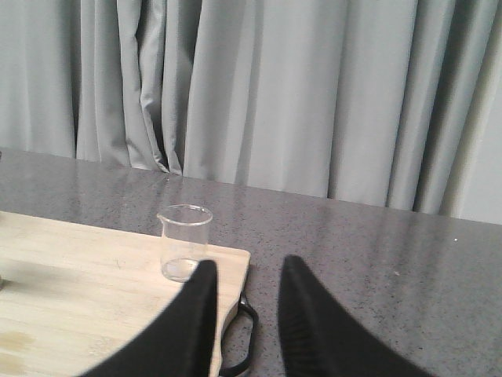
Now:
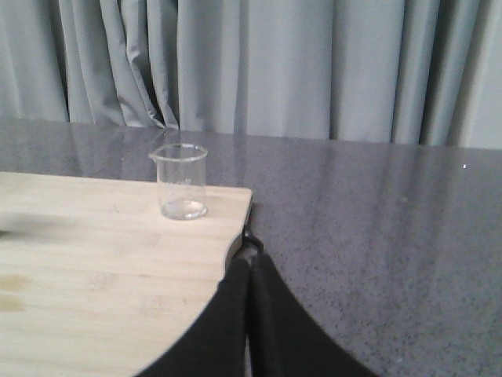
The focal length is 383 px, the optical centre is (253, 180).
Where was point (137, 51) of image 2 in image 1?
[150, 99]
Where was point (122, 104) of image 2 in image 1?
[130, 146]
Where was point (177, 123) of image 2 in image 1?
[181, 169]
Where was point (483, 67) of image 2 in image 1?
[477, 145]
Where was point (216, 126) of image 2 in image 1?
[218, 175]
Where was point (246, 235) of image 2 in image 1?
[242, 303]
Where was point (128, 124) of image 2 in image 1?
[133, 166]
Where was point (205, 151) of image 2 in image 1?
[210, 216]
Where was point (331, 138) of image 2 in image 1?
[329, 196]
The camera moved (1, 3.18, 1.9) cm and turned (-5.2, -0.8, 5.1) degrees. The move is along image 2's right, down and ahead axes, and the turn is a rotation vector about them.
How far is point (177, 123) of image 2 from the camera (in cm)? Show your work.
Match in image 1: (181, 169)
Lens distortion: small
Without the rotation = (181, 169) rotated by (5.2, 0.8, -5.1) degrees = (184, 140)
Disparity in y = 140 - 123 = 17 px
Pixels from centre = 140 - 180 = -40 px
Depth = (focal length · move down - pixels from centre · move ahead) / disparity = (383 · 3.18 - (-40) · 1.9) / 17 = (1217.94 - (-76)) / 17 = 1293.94 / 17 = 76.1 cm
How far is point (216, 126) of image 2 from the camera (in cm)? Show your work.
Match in image 1: (218, 175)
Lens distortion: small
Without the rotation = (218, 175) rotated by (5.2, 0.8, -5.1) degrees = (221, 143)
Disparity in y = 143 - 126 = 17 px
Pixels from centre = 143 - 180 = -37 px
Depth = (focal length · move down - pixels from centre · move ahead) / disparity = (383 · 3.18 - (-37) · 1.9) / 17 = (1217.94 - (-70.3)) / 17 = 1288.24 / 17 = 75.8 cm
